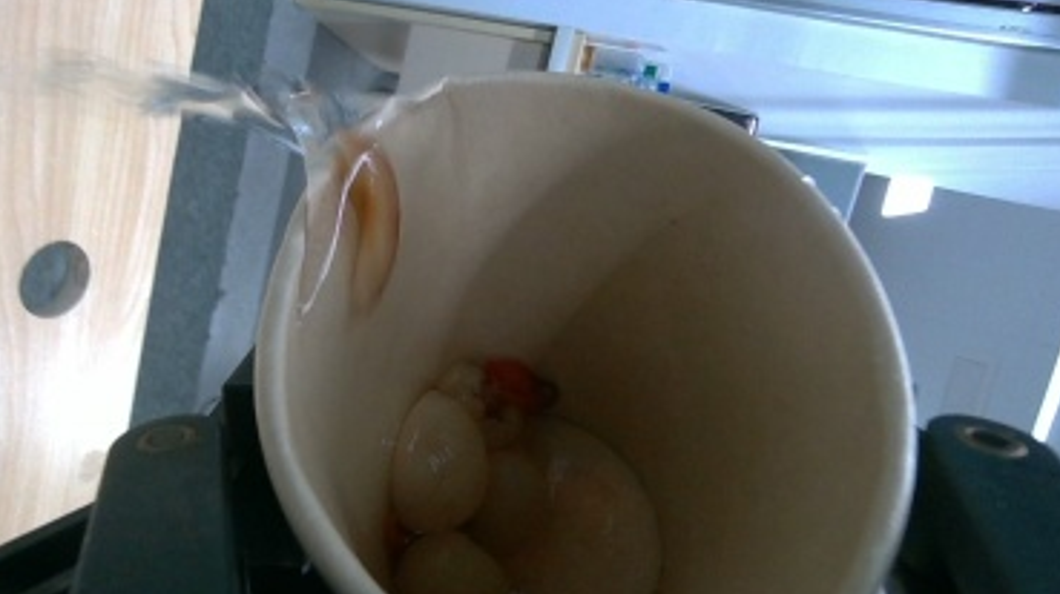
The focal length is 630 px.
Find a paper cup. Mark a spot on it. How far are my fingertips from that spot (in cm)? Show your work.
Where the fingertips would meet: pixel (533, 314), depth: about 11.2 cm
Paper cup: pixel (627, 253), depth: about 11.6 cm
Ahead = object depth - fingertip depth = 11.6 - 11.2 = 0.4 cm
Right of the fingertips: about 1.8 cm
Down from the fingertips: about -1.1 cm
Distance = sqrt(ahead^2 + right^2 + down^2) = sqrt(0.4^2 + 1.8^2 + (-1.1)^2) = 2.1 cm
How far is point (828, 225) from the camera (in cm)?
8.0
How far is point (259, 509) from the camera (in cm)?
7.2
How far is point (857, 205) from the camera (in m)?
2.001
